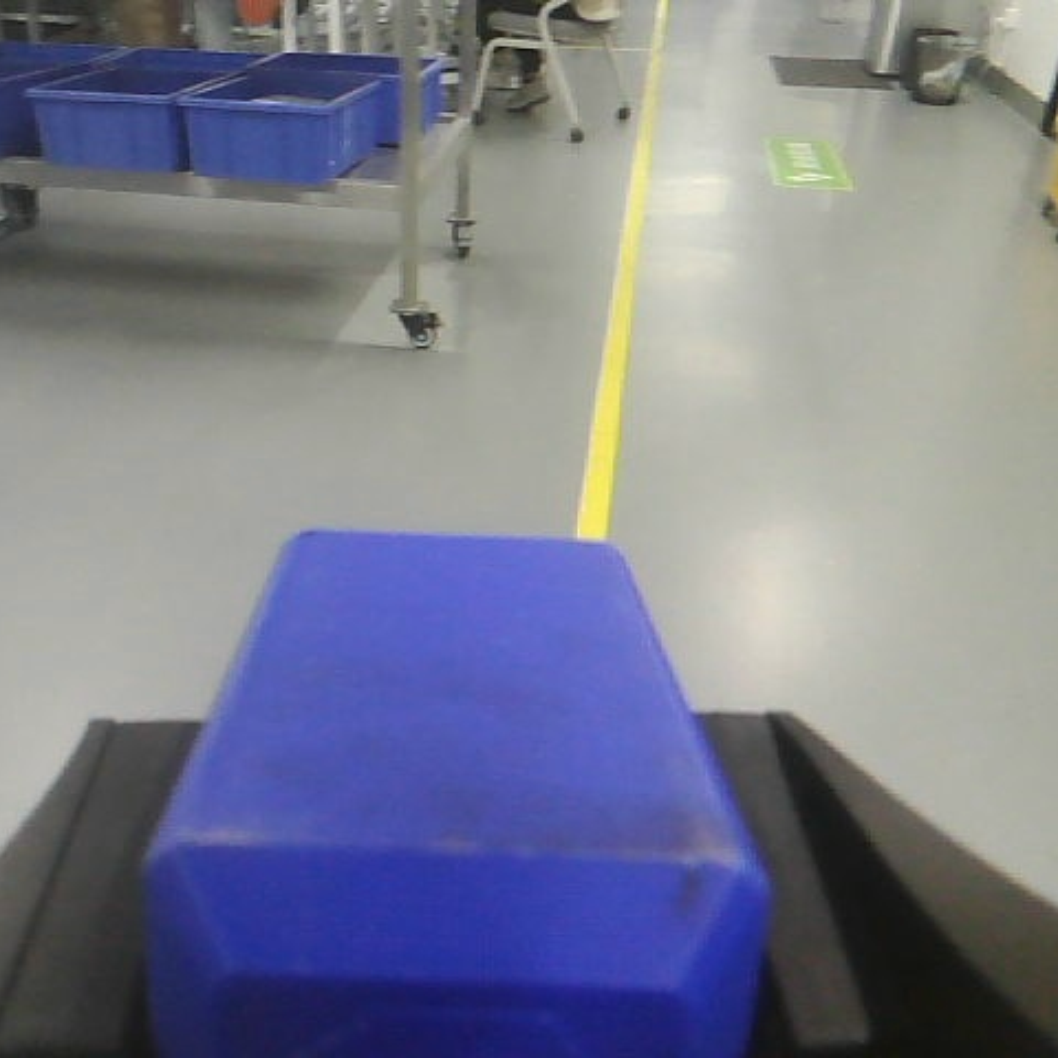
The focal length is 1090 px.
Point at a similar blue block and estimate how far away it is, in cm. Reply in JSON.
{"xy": [452, 836], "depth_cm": 7.5}
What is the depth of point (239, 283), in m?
3.013
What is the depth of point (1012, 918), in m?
0.083
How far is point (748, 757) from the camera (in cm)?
11.2
